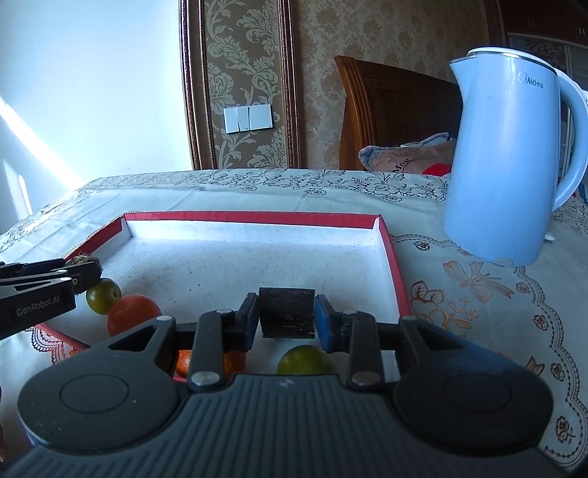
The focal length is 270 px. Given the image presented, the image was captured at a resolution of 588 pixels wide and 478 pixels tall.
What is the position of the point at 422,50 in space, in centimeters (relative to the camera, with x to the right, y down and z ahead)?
(81.9, -109.7, 122.3)

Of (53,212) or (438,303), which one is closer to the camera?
(438,303)

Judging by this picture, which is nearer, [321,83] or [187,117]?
[187,117]

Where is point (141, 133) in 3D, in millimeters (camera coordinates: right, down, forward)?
(-494, -339, 802)

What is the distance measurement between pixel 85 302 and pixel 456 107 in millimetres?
1987

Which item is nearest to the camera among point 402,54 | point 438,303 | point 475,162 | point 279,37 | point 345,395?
point 345,395

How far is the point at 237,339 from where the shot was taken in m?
0.093

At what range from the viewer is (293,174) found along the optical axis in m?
0.541

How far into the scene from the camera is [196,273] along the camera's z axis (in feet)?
0.838

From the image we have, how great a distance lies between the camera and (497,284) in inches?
7.99

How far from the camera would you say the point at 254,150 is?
3.179ft

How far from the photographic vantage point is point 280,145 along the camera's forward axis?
3.308ft

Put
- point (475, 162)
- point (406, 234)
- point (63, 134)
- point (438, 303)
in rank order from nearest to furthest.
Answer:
point (438, 303) → point (475, 162) → point (406, 234) → point (63, 134)

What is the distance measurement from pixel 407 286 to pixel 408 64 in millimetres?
1516

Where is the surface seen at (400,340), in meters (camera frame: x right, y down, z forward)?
(0.037, 0.035, 0.078)

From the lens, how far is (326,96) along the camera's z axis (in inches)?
42.09

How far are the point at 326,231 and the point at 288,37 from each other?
0.926 meters

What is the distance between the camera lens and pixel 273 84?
0.898 metres

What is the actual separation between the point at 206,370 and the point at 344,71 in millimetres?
1208

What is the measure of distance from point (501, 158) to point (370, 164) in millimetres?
826

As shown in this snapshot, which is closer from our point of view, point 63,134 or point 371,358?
point 371,358

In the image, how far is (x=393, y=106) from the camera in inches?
44.08

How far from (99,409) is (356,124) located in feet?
3.844
